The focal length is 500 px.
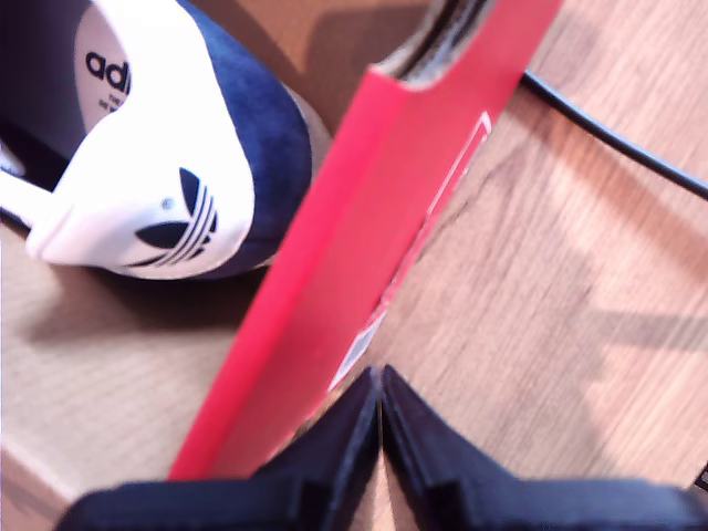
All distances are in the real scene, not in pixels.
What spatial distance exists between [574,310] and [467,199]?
5.1 centimetres

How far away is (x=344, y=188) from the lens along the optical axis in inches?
2.53

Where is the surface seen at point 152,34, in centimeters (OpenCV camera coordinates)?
(-4.2, -4.7, 9.8)

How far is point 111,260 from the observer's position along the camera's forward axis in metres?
0.104

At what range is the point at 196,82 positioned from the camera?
10.2 cm

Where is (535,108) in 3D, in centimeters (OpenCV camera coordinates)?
(5.5, -5.4, 16.3)

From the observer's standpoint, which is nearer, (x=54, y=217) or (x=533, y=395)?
(x=54, y=217)

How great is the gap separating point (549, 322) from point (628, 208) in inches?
1.72

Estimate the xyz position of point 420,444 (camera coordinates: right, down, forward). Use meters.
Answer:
(0.010, 0.030, 0.089)

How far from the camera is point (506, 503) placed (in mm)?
54

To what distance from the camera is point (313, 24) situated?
0.593ft

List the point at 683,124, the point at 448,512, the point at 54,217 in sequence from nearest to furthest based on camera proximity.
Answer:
the point at 448,512 < the point at 54,217 < the point at 683,124

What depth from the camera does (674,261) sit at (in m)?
0.156

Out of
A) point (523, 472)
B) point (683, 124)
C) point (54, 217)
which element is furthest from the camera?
point (523, 472)

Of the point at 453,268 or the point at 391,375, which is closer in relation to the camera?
the point at 391,375

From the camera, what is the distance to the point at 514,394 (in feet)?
0.573

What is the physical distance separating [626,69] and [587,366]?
0.095 meters

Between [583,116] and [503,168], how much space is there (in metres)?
0.028

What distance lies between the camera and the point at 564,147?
162 mm

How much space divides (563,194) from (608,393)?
0.221 ft

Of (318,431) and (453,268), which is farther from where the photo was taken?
(453,268)

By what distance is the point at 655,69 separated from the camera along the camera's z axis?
152mm

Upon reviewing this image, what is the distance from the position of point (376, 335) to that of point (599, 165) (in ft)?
0.311
